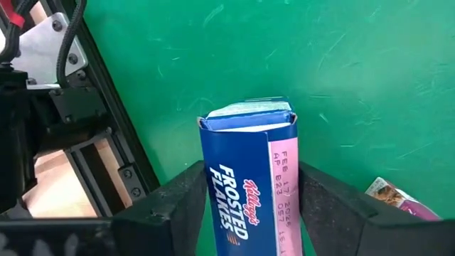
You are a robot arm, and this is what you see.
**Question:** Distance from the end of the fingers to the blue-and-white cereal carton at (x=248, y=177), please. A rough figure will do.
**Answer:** 2 cm

